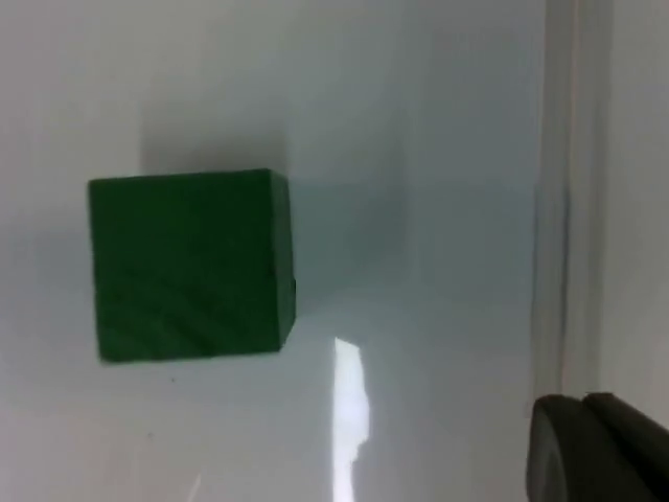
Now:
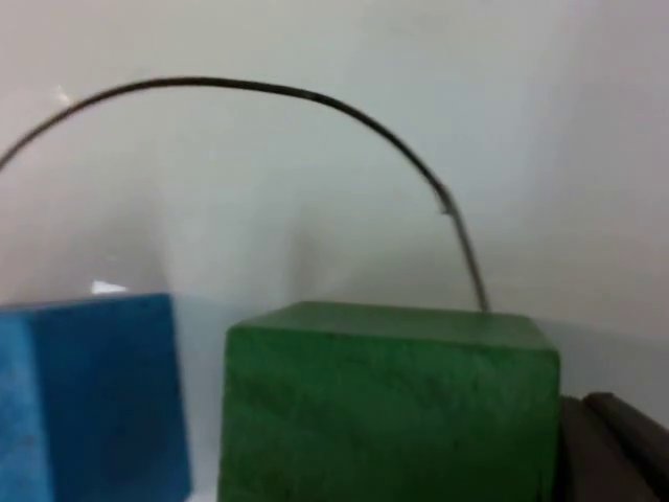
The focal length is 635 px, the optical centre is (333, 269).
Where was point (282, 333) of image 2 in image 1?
moved
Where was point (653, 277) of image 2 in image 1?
[53, 140]
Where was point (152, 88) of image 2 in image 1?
out of view
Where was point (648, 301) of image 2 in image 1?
[54, 155]
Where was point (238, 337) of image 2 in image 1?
moved
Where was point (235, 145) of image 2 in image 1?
out of view
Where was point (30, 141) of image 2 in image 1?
out of view
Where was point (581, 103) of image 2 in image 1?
out of view
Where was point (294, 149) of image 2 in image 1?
out of view
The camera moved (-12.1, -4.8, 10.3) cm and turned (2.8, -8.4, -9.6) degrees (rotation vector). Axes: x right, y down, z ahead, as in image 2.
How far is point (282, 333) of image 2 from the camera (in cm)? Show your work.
Match in image 1: it moved, so can't triangulate
Depth: about 9.7 cm
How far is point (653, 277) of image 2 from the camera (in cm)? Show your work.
Match in image 1: (53, 140)
Lens distortion: small
Without the rotation = (53, 140) rotated by (-2.8, 8.4, 9.6) degrees = (181, 143)
Shift in x = 181 - 653 = -472 px
Pixels from centre = 181 - 333 = -152 px
Depth = (focal length * move right - pixels from centre * move ahead) / shift = (635 * (-12.1) - (-152) * 10.3) / (-472) = (-7683.5 - (-1565.6)) / (-472) = -6117.9 / (-472) = 13.0 cm
